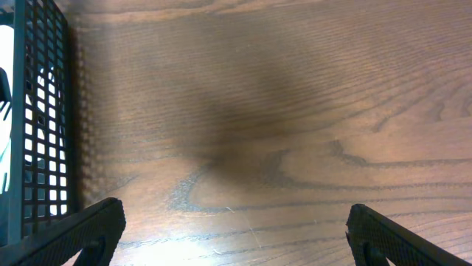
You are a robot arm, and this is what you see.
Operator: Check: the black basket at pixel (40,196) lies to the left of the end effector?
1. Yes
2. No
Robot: 1. Yes
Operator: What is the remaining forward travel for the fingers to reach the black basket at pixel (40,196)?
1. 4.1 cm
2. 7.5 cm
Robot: 2. 7.5 cm
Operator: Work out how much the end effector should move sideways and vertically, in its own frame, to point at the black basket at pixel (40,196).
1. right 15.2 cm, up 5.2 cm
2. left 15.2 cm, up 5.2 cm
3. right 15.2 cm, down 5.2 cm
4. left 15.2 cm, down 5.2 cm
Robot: 4. left 15.2 cm, down 5.2 cm
